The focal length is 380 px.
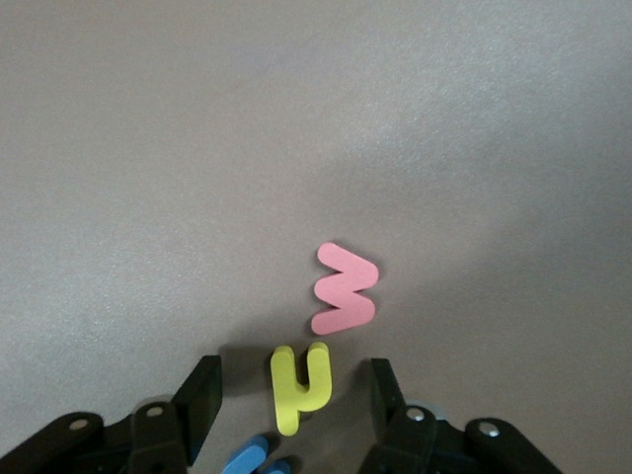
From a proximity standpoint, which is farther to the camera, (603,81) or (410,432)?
(603,81)

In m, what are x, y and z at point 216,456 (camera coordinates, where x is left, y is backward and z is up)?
(0.043, -0.158, -0.090)

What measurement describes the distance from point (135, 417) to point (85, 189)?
3.75 inches

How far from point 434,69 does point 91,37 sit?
13.9 cm

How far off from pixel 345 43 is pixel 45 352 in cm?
17.6

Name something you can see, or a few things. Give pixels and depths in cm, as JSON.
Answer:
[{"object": "pink-red letter", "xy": [345, 287], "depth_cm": 14.7}, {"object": "yellow letter", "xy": [299, 387], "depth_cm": 15.3}, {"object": "blue letter", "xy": [249, 458], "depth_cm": 15.0}]

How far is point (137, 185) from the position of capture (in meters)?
0.155

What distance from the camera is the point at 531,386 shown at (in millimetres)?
156

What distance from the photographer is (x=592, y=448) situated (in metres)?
0.157

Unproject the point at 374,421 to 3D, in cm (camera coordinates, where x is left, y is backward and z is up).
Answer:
(-2.1, -14.2, -6.7)

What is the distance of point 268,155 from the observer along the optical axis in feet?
0.506

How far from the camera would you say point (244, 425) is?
15.8 centimetres

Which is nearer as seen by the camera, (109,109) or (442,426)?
(442,426)

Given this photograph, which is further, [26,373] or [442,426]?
[26,373]

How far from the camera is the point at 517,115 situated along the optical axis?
0.153m

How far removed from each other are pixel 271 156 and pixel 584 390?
160mm

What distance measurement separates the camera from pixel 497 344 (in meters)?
0.156

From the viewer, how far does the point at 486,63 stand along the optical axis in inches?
6.00
